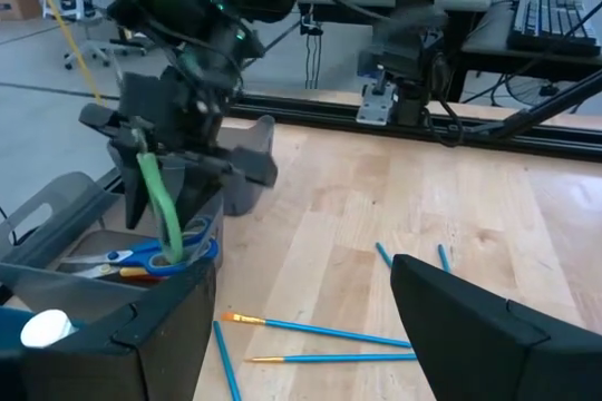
[request] How far forward is the grey bin at pixel (76, 241), measured from the fingertips along where the gripper points? Use inches. Use a full sentence.
[reply] Depth-wise, along the approach, the grey bin at pixel (76, 241) lies in front of the fingers by 11.4 inches.
[request] How should I move, left or right, to get my gripper in line with the grey bin at pixel (76, 241)? Use a full sentence.
[reply] Relative to the end effector, the grey bin at pixel (76, 241) falls on the left.
